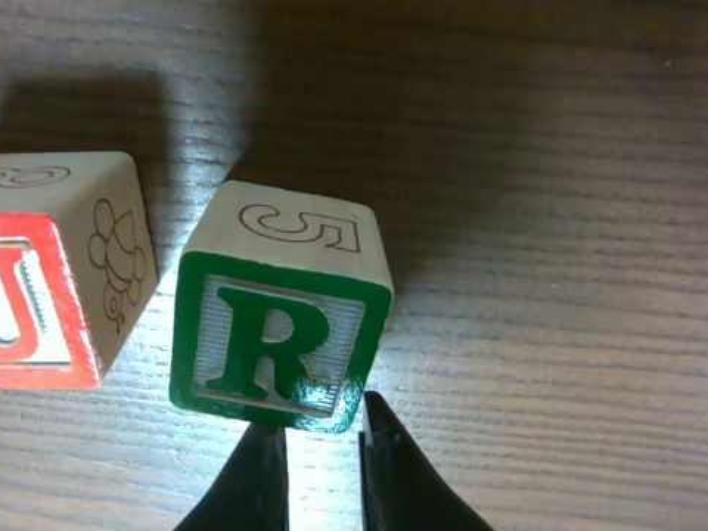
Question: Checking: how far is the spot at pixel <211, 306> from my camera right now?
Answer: 6.8 centimeters

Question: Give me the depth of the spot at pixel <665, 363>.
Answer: 11.4 centimeters

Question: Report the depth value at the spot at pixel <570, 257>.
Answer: 10.0 centimeters

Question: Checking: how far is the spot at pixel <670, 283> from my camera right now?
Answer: 10.5 centimeters

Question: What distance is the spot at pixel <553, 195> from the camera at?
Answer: 9.4 centimeters

